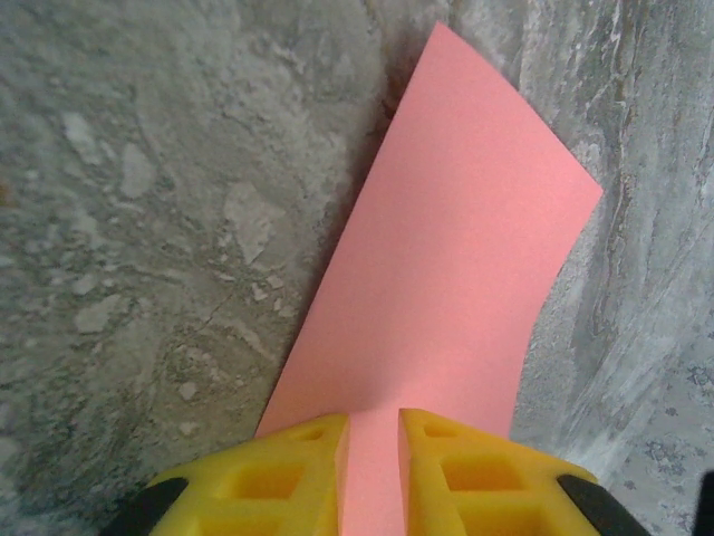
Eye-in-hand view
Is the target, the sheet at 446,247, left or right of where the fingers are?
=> right
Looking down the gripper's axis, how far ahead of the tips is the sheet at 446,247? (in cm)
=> 1.5 cm
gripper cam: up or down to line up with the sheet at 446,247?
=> up
